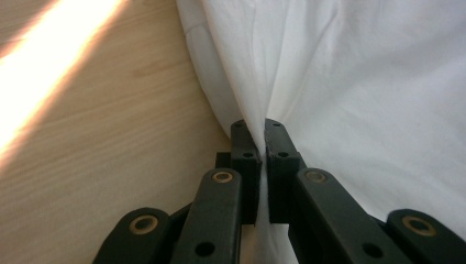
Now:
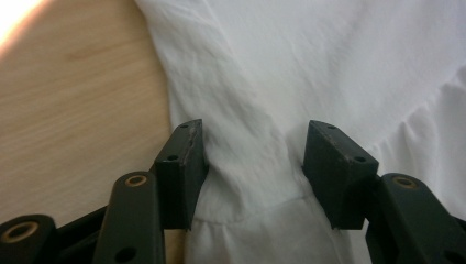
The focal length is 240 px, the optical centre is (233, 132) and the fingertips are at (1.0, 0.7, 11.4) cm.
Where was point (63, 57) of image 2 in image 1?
[131, 74]
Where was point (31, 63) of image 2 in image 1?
[103, 79]
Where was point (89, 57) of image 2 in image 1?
[154, 74]
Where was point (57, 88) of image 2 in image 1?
[128, 104]
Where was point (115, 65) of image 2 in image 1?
[179, 82]
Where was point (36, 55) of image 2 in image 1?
[107, 71]
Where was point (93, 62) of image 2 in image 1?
[159, 79]
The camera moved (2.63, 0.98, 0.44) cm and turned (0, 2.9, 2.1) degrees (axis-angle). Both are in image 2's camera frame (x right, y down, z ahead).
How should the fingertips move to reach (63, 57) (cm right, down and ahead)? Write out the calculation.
In image 1: (131, 74)
Lens distortion: small
Corrected for the turn = (131, 74) rotated by (0, -2.9, -2.1) degrees = (114, 77)
Shift in x = 114 - 63 = 51 px
Pixels from centre = 114 - 233 = -119 px
Depth = (focal length * move right - pixels from centre * move ahead) / shift = (240 * 2.63 - (-119) * 0.44) / 51 = (631.2 - (-52.36)) / 51 = 683.56 / 51 = 13.4 cm
Right of the camera = (x - centre x) * depth / focal length = (63 - 233) * 13.4 / 240 = -9.5 cm
Down from the camera = (y - centre y) * depth / focal length = (57 - 132) * 13.4 / 240 = -4.2 cm
From the fingertips = (right, down, depth) - fingertips = (-9.5, -4.2, 13.4) - (1.0, 0.7, 11.4) = (-10.5, -4.9, 2.0) cm
Is that point where the fingertips would close? no
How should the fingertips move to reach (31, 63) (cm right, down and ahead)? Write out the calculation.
In image 1: (103, 79)
Lens distortion: small
Corrected for the turn = (103, 79) rotated by (0, -2.9, -2.1) degrees = (85, 83)
Shift in x = 85 - 31 = 54 px
Pixels from centre = 85 - 233 = -148 px
Depth = (focal length * move right - pixels from centre * move ahead) / shift = (240 * 2.63 - (-148) * 0.44) / 54 = (631.2 - (-65.12)) / 54 = 696.32 / 54 = 12.9 cm
Right of the camera: about -11.0 cm
Down from the camera: about -3.8 cm
From the fingertips = (right, down, depth) - fingertips = (-11.0, -3.8, 12.9) - (1.0, 0.7, 11.4) = (-12.0, -4.5, 1.5) cm
Is that point where the fingertips would close? no
